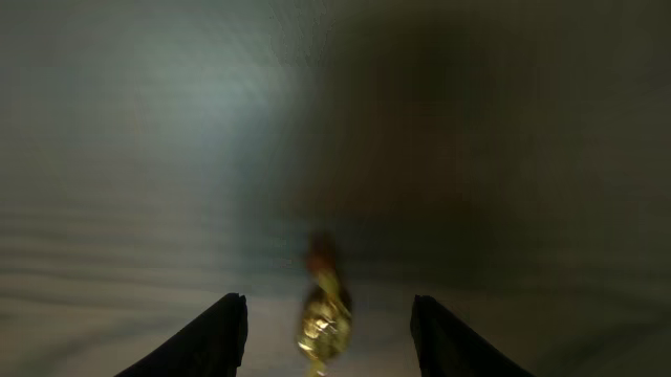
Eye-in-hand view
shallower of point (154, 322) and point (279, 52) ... point (279, 52)
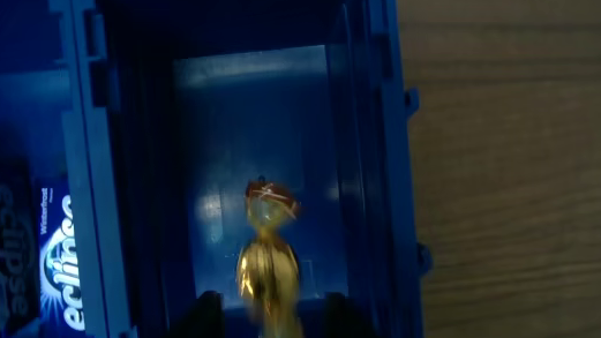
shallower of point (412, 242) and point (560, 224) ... point (412, 242)
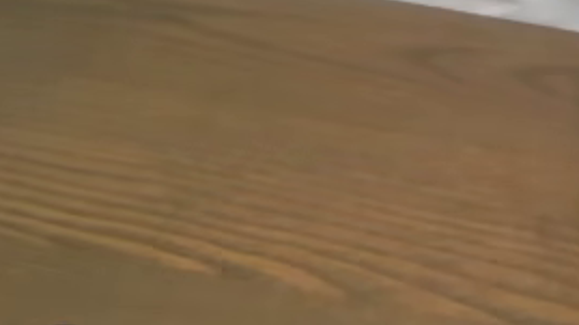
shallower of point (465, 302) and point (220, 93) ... point (465, 302)
